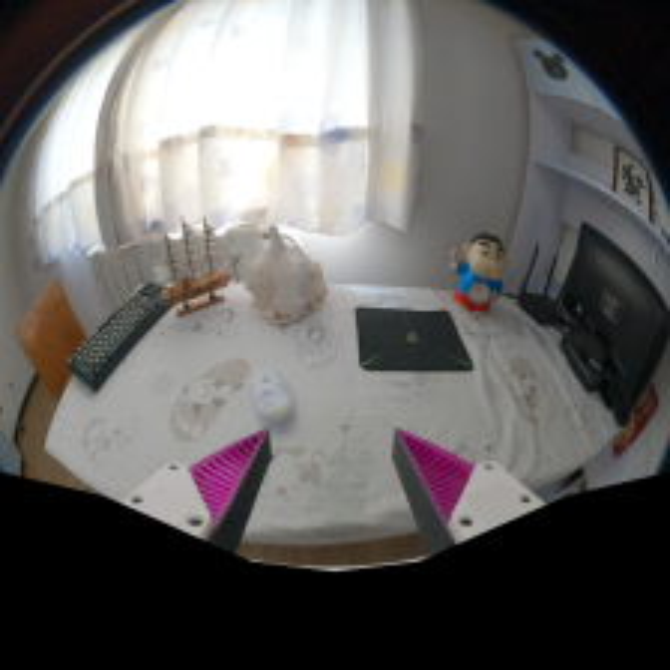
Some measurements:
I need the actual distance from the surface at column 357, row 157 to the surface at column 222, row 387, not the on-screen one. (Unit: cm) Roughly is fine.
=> 64
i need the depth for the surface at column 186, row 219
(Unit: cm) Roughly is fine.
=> 71
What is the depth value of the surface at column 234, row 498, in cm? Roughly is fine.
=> 8
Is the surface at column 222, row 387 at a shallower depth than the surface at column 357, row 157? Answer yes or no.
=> Yes.
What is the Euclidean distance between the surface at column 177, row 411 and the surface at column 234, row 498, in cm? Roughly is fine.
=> 37
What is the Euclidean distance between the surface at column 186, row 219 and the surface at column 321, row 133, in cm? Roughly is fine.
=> 51
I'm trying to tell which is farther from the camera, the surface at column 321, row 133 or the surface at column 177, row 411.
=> surface at column 321, row 133
